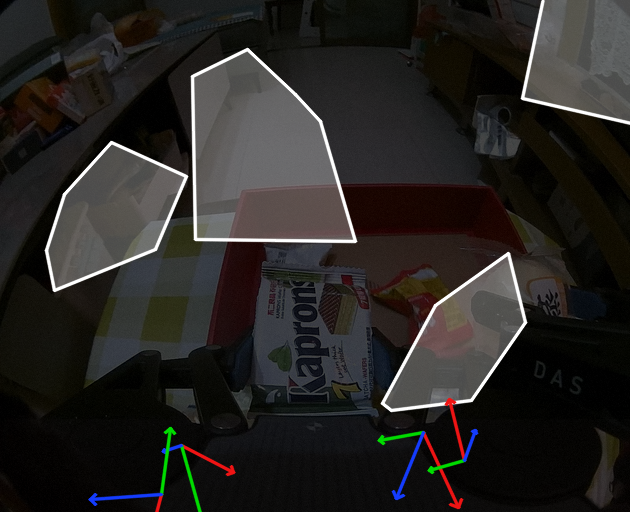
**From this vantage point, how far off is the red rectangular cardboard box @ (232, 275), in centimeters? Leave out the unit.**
25.6

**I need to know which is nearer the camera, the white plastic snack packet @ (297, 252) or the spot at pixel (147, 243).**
white plastic snack packet @ (297, 252)

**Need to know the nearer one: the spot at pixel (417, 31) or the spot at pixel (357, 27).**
spot at pixel (417, 31)

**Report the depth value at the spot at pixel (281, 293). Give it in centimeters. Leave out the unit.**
14.8

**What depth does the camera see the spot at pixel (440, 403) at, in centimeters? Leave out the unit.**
22.4

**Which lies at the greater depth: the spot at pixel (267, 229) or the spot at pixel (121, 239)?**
spot at pixel (121, 239)

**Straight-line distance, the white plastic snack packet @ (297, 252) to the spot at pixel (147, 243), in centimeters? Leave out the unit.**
22.8

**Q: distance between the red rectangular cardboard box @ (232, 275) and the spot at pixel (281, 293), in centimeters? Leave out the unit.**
12.2

